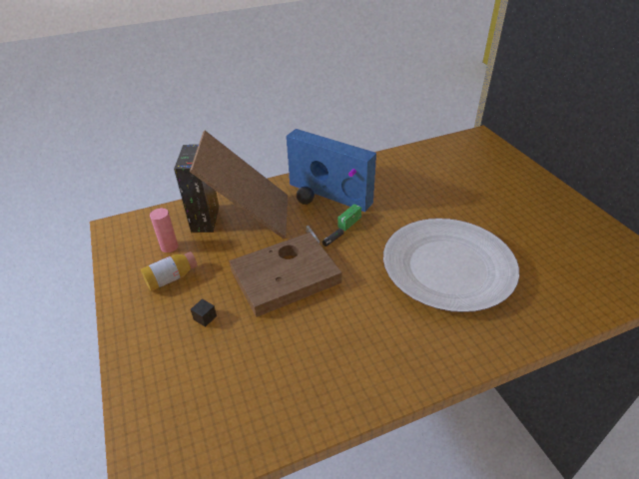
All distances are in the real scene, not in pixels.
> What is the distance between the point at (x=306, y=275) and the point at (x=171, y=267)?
Approx. 240 mm.
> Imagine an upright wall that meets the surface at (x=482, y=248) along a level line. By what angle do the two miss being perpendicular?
Approx. 18 deg.
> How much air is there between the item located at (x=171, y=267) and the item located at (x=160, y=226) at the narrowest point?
Approx. 46 mm.
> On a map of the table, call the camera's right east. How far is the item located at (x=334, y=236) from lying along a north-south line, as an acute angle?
Approx. 45 deg.
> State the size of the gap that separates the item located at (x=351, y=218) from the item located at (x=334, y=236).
Approx. 9 mm.
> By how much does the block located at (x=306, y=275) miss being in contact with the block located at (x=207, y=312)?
Approx. 58 mm.
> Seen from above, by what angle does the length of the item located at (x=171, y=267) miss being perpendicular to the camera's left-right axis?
Approx. 56 deg.
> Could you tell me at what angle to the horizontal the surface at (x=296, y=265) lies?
Approx. 0 deg.
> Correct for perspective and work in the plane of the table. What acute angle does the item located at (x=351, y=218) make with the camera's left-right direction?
Approx. 51 deg.
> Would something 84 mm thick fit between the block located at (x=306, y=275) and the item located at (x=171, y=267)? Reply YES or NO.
NO.
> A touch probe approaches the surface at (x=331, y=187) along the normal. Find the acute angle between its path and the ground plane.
Approx. 0 deg.
